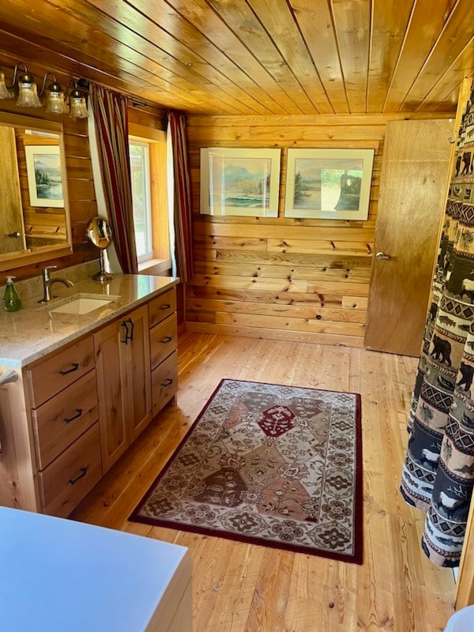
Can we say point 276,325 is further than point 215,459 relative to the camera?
Yes

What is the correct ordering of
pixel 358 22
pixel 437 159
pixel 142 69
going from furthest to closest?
1. pixel 437 159
2. pixel 142 69
3. pixel 358 22

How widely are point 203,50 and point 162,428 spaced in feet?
6.98

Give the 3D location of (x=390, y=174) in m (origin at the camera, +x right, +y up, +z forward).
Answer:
(1.29, 1.19, 3.78)

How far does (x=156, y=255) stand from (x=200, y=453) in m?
2.20

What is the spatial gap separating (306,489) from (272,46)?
2.12 m

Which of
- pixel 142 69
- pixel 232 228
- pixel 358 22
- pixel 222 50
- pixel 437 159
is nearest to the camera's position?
pixel 358 22

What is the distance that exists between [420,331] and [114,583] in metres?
3.67

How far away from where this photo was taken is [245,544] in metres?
1.96

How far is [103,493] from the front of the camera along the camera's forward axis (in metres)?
2.26

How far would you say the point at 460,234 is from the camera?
1.66 meters

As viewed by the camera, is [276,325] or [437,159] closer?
[437,159]

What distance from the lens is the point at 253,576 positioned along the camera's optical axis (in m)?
1.80

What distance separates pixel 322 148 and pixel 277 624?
3535 mm

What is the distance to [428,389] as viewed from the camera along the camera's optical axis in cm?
180

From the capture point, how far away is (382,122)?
3.79 metres

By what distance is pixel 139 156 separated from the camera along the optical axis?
3.90 meters

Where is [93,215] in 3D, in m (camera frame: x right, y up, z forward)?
(-0.95, 0.67, 2.99)

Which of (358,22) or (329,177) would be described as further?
(329,177)

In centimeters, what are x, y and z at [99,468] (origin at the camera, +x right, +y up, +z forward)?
(-66, -73, 217)

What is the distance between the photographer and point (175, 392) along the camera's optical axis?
311 centimetres

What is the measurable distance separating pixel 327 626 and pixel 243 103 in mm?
3294

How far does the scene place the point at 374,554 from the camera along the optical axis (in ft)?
6.31
